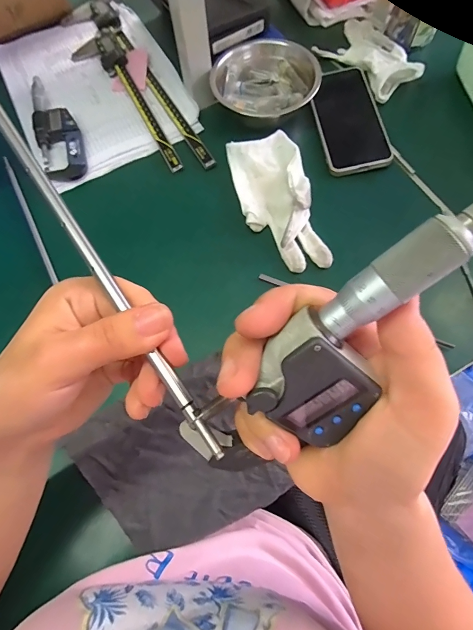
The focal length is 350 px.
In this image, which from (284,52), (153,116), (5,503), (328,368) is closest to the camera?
(328,368)

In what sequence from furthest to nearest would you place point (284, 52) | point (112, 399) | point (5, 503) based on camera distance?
point (284, 52)
point (112, 399)
point (5, 503)

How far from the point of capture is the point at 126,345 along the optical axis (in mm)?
155

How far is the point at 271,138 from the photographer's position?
426mm

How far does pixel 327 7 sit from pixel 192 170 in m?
0.332

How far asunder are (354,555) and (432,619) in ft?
0.226

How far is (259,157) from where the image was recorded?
0.419m

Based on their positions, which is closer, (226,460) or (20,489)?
(226,460)

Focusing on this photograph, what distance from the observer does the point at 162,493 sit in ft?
1.003

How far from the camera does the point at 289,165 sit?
42.0cm

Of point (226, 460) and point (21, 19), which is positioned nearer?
point (226, 460)

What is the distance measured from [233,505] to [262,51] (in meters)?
0.500

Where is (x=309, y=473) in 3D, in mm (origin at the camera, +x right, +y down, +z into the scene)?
(34, 75, 167)

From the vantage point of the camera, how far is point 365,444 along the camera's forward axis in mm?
142

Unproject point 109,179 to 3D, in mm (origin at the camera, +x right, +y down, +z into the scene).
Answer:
(-161, -172, 447)

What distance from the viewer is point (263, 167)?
419mm

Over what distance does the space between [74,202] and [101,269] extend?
328mm

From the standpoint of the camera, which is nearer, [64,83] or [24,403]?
[24,403]

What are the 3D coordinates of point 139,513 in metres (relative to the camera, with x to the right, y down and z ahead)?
(-0.083, 0.170, 0.303)

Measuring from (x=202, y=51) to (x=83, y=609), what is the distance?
1.708ft

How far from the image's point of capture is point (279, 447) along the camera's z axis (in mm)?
146

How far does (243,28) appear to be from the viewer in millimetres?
441

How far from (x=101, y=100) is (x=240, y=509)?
0.531 meters
